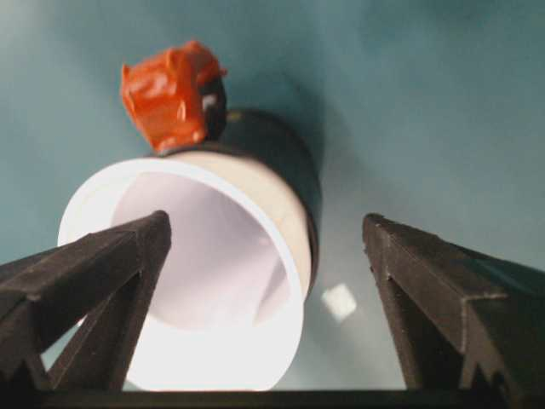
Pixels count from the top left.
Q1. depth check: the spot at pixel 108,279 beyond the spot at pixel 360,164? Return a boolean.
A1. false

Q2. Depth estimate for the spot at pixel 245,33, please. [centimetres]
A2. 20.8 centimetres

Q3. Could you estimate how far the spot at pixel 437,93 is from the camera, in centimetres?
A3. 21.3 centimetres

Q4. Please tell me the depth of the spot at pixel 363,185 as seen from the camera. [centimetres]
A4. 23.1 centimetres

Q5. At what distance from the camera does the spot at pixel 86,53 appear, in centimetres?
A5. 21.6 centimetres

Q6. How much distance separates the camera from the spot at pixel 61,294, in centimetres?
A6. 7.2 centimetres

